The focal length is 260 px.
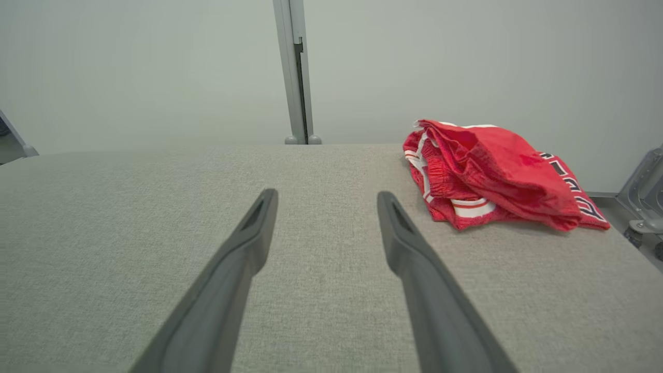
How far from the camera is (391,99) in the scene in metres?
0.661

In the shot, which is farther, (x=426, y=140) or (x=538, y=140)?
(x=538, y=140)

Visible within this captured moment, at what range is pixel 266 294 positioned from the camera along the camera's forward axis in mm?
214

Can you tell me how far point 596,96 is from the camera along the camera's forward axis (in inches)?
23.62

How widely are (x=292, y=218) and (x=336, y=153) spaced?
0.174m

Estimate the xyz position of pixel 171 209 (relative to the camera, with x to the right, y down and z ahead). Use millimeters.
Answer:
(-192, 33, 305)

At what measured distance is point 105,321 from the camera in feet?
0.660

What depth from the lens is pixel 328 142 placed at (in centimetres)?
74.7

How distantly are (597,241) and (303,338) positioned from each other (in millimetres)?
314

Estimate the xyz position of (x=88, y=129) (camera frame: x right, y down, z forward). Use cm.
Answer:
(-77.2, -17.0, 78.2)

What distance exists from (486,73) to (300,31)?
0.456 m

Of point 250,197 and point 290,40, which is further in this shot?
point 290,40

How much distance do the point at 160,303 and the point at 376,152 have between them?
34.3 cm

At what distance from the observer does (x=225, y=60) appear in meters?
0.633

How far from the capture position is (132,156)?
1.479ft

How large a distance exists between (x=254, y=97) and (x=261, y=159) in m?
0.349

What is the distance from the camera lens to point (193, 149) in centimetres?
46.1

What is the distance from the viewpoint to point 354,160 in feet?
1.290

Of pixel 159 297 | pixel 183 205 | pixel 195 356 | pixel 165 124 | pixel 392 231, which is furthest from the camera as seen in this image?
pixel 165 124

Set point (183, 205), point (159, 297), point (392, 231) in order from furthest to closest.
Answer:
point (183, 205) > point (159, 297) > point (392, 231)

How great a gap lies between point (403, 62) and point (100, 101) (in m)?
0.867

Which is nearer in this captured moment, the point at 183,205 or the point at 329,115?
the point at 183,205

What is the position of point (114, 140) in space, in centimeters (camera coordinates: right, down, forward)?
(-69.5, -13.7, 79.9)
